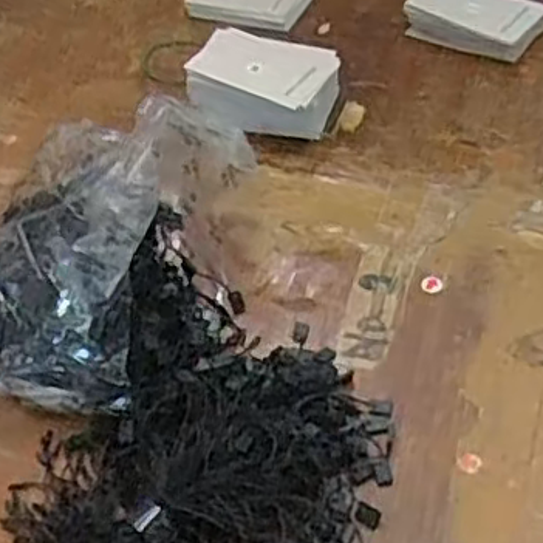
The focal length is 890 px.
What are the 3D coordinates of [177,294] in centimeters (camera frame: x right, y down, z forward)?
(-4.3, 1.0, 40.8)

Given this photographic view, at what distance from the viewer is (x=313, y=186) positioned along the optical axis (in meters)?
0.502

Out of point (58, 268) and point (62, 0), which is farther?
point (62, 0)

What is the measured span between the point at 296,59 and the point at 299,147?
0.057 metres

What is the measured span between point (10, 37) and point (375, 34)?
267mm

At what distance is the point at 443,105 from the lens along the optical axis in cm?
54.3

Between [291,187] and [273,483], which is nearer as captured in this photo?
[273,483]

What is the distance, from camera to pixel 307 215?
487 millimetres

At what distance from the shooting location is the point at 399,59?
591mm

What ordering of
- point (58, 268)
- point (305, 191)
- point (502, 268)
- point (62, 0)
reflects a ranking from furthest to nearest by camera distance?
1. point (62, 0)
2. point (305, 191)
3. point (502, 268)
4. point (58, 268)

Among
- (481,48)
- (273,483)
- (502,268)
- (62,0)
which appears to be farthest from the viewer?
(62,0)

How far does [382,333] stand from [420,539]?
0.339ft

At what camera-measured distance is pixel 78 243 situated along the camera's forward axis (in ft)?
1.331

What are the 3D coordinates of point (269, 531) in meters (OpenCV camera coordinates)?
(-0.001, 0.099, 0.352)

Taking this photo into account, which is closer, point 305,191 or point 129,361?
point 129,361

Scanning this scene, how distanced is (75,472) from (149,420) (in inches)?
1.70

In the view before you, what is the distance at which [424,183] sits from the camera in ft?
1.630

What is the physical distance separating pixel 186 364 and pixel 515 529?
0.495 ft

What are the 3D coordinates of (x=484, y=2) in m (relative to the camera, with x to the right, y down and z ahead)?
(0.145, -0.183, 0.589)

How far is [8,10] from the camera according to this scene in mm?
664

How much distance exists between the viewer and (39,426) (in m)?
0.406

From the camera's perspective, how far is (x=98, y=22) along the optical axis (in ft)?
2.109

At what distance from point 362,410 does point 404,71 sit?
0.892ft
